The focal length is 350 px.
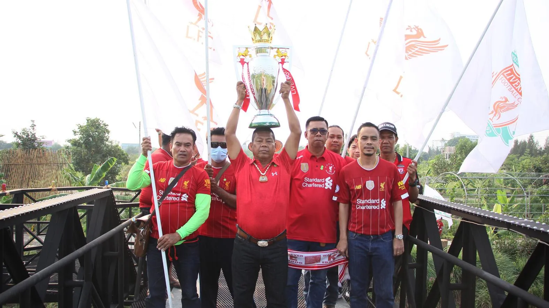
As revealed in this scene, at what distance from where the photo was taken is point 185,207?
3115 mm

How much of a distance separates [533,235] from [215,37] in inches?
172

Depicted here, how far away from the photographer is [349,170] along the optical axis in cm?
324

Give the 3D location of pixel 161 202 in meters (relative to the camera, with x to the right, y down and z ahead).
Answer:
(-1.00, 0.43, 3.08)

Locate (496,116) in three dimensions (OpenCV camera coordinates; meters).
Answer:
(3.11, -0.53, 4.89)

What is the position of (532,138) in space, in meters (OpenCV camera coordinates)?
(33.72, -2.00, 45.50)

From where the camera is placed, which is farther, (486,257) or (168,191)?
(168,191)

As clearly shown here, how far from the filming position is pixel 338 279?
143 inches

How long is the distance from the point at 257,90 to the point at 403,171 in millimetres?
1744

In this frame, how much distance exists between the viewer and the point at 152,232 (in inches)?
123

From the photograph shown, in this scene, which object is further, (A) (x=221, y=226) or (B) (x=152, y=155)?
(B) (x=152, y=155)

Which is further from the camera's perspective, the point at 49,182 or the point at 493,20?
the point at 49,182

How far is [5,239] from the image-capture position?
2053 mm

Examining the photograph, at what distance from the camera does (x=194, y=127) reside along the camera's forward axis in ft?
13.5

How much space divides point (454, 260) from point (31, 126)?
25127mm

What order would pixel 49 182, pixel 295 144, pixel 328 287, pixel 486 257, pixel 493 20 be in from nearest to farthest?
1. pixel 486 257
2. pixel 295 144
3. pixel 328 287
4. pixel 493 20
5. pixel 49 182

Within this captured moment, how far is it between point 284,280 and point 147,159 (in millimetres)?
1687

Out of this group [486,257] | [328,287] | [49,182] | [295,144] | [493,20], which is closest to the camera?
[486,257]

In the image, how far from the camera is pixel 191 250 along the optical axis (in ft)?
10.3

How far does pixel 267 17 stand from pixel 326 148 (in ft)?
6.07

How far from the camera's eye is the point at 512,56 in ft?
15.9

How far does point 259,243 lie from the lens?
274cm

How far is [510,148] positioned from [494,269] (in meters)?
3.17
